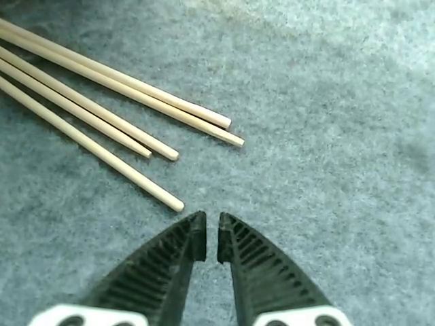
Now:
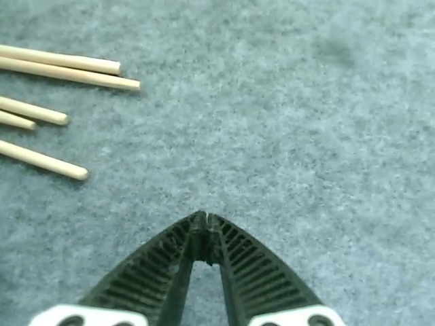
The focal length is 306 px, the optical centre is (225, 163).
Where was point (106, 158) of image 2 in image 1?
[200, 197]
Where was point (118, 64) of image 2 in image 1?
[229, 120]
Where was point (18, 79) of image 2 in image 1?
[145, 111]
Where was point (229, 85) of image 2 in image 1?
[316, 161]
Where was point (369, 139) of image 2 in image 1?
[428, 242]
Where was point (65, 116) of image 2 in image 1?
[176, 153]
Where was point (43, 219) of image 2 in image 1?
[137, 236]
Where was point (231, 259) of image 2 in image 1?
on the gripper
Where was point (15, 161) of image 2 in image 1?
[127, 180]
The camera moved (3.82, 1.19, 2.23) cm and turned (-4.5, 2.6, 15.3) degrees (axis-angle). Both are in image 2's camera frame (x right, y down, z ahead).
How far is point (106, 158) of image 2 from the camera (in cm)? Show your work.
In image 1: (200, 197)
Lens distortion: small
With the camera's turn undone = (200, 197) rotated by (4.5, -2.6, -15.3) degrees = (193, 180)
Parallax in x = 193 - 106 = 87 px
Pixels from centre = 193 - 225 = -32 px
Depth = (focal length * move right - pixels from centre * move ahead) / parallax = (306 * 3.82 - (-32) * 2.23) / 87 = (1168.92 - (-71.36)) / 87 = 1240.28 / 87 = 14.3 cm
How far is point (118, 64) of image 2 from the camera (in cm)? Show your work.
In image 1: (229, 120)
Lens distortion: small
With the camera's turn undone = (229, 120) rotated by (4.5, -2.6, -15.3) degrees = (200, 98)
Parallax in x = 200 - 118 = 82 px
Pixels from centre = 200 - 225 = -25 px
Depth = (focal length * move right - pixels from centre * move ahead) / parallax = (306 * 3.82 - (-25) * 2.23) / 82 = (1168.92 - (-55.75)) / 82 = 1224.67 / 82 = 14.9 cm
